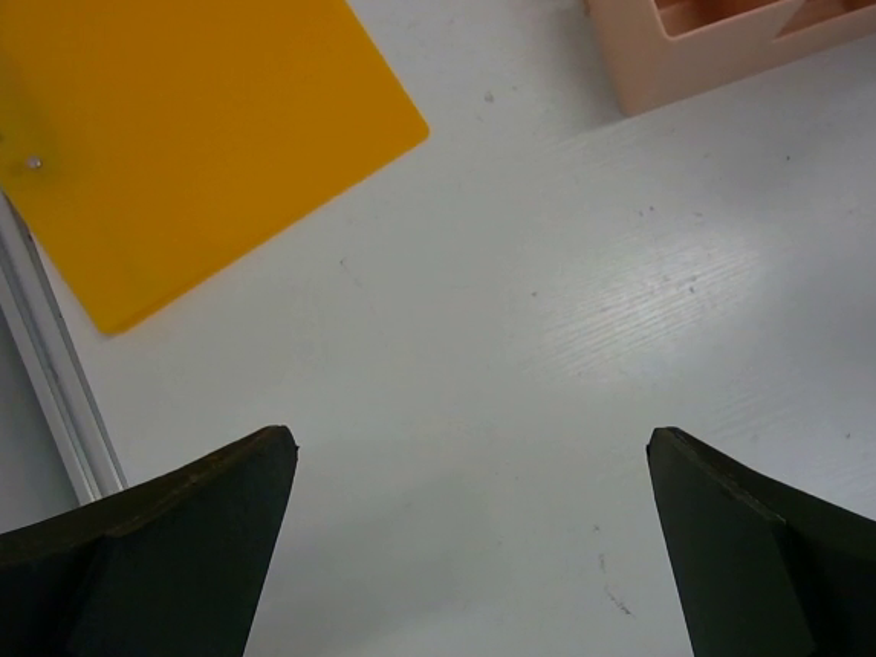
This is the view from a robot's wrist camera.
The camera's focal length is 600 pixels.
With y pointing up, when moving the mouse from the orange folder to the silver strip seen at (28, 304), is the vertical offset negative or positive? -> negative
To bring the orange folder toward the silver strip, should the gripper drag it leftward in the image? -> yes
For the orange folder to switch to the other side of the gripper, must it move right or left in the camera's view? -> right
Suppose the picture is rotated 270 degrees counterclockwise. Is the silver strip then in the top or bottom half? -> top
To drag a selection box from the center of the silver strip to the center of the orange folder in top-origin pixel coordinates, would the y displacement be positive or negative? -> negative
